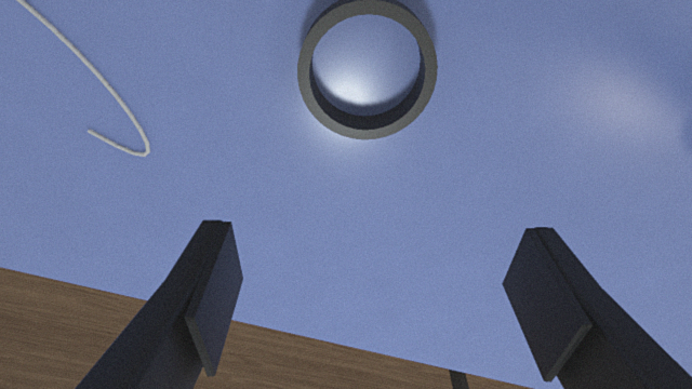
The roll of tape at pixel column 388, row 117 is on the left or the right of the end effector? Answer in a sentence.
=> Horizontally, the roll of tape at pixel column 388, row 117 is offset from the gripper to the right.
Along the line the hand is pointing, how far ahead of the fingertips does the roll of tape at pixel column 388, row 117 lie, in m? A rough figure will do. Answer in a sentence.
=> Counting only the direction the gripper points, the roll of tape at pixel column 388, row 117 is ahead of the jaw tips by 0.18 metres.
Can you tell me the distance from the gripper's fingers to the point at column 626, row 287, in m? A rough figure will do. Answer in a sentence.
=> Distance from the claw tips to the point at column 626, row 287 is estimated at 0.43 metres.
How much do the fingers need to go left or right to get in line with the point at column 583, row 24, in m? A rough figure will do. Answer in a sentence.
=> The sideways correction needed to align the end effector with the point at column 583, row 24 is 0.15 metres right.
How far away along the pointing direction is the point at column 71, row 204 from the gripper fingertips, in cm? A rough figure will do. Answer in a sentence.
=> The point at column 71, row 204 lies ahead of the gripper tips, along the gripper axis, by 20 centimetres.
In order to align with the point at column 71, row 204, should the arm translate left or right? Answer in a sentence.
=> To line up with the point at column 71, row 204, the gripper must shift left.
